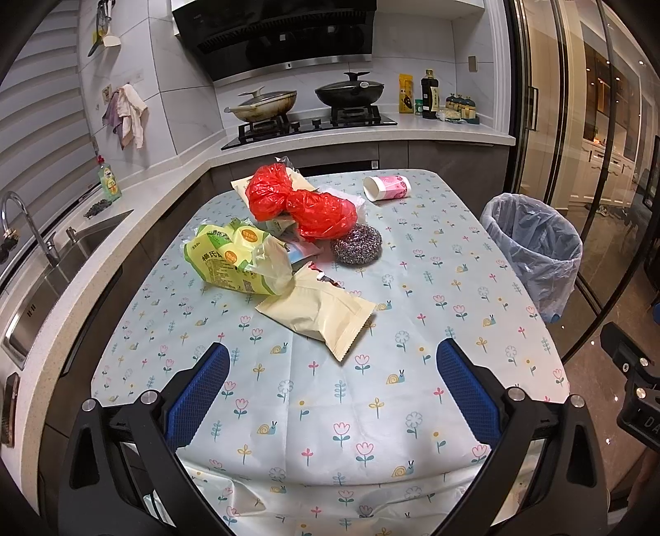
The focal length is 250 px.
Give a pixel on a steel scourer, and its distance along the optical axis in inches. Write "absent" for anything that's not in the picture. (x=357, y=244), 14.0 inches
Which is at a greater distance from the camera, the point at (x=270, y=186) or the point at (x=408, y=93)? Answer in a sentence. Of the point at (x=270, y=186) and the point at (x=408, y=93), the one sitting further away is the point at (x=408, y=93).
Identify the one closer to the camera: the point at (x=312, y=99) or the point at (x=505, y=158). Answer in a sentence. When the point at (x=312, y=99) and the point at (x=505, y=158) are compared by distance to the camera, the closer is the point at (x=505, y=158).
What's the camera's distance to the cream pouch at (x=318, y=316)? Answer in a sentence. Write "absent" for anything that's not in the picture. The cream pouch at (x=318, y=316) lies at roughly 10.5 inches from the camera.
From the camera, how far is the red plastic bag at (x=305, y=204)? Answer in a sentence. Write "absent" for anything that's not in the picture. The distance from the camera to the red plastic bag at (x=305, y=204) is 12.9 inches.
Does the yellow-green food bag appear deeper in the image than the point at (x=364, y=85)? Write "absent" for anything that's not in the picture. nope
